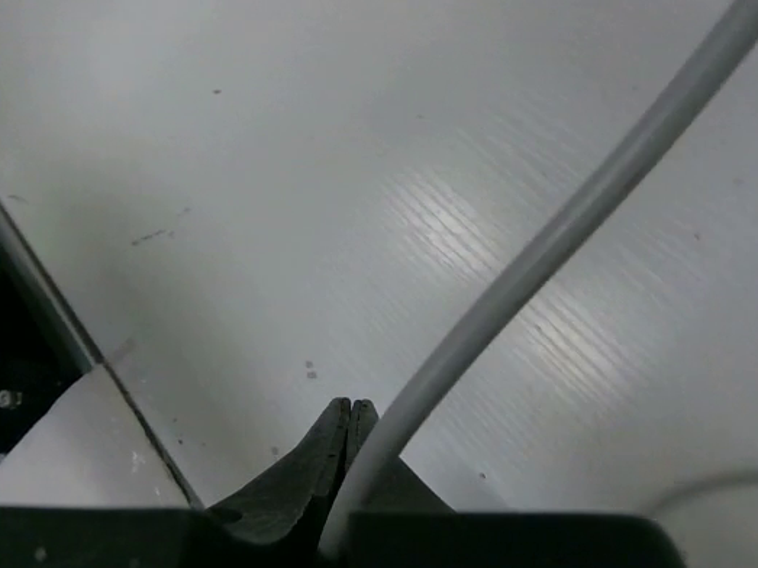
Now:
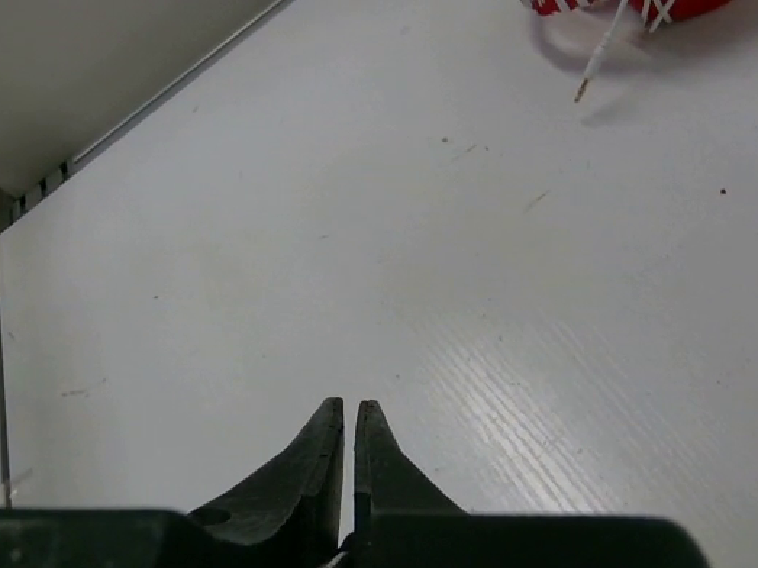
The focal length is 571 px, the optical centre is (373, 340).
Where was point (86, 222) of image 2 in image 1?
[57, 31]
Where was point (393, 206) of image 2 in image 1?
out of view
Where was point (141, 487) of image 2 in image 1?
[305, 314]
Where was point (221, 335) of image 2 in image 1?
[340, 109]
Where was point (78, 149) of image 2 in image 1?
out of view
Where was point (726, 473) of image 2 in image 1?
out of view
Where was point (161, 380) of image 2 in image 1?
[275, 186]
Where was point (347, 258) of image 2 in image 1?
out of view
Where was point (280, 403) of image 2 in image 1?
[469, 164]
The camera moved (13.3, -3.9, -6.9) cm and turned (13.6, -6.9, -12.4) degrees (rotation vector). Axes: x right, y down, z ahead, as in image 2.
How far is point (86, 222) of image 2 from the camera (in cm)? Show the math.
In image 1: (57, 31)
Lens distortion: small
Corrected for the turn = (57, 31) rotated by (-13.6, 6.9, 12.4) degrees = (215, 155)
Shift in x = 215 − 86 = 129 px
Pixels from centre = 215 − 373 = -158 px
Depth = (focal length × move right − pixels from centre × move ahead) ÷ shift = (571 × 13.3 − (-158) × (-6.9)) ÷ 129 = (7594.3 − 1090.2) ÷ 129 = 6504.1 ÷ 129 = 50.4 cm
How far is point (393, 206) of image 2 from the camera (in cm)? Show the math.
In image 1: out of view, so can't triangulate
Depth by eye ≈ 35.4 cm
